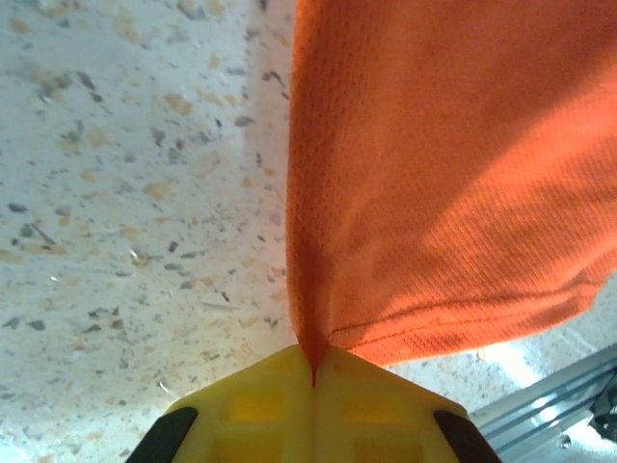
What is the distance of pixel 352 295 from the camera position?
3.70 inches

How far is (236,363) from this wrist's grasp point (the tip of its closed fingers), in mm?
19

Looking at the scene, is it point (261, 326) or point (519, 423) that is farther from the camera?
point (519, 423)

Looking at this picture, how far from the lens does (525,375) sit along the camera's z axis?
0.616 ft

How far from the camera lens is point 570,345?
194 mm

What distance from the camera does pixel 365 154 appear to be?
0.077 m

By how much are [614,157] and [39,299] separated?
0.146 m

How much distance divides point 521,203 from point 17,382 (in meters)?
0.124

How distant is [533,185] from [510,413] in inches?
6.37

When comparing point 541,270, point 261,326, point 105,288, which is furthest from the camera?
point 541,270

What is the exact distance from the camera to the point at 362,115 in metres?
0.072

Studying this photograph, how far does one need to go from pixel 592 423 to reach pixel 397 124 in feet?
1.125

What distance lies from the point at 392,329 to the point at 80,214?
81mm

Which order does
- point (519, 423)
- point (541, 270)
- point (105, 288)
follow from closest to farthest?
point (105, 288), point (541, 270), point (519, 423)

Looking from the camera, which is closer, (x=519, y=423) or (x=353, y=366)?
(x=353, y=366)

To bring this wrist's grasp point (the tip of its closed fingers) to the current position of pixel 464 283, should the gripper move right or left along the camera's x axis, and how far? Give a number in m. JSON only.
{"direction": "right", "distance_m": 0.043}

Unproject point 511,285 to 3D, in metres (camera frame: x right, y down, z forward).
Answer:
(0.061, 0.016, 0.113)

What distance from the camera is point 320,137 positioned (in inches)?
2.78

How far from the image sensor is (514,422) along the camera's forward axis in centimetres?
21.8

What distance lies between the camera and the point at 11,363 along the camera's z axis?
0.068 metres

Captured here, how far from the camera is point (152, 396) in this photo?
8.7cm

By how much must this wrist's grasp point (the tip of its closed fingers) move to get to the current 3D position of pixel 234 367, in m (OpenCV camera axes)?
(-0.020, 0.000, 0.001)

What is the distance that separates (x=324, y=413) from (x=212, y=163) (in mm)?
46

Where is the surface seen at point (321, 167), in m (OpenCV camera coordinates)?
(0.003, -0.012, 0.073)

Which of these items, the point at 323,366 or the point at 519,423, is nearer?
the point at 323,366

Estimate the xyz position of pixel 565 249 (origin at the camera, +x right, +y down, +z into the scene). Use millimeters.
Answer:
(78, 6, 113)

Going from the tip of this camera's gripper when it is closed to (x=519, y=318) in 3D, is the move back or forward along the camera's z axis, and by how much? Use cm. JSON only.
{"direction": "forward", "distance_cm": 3.0}
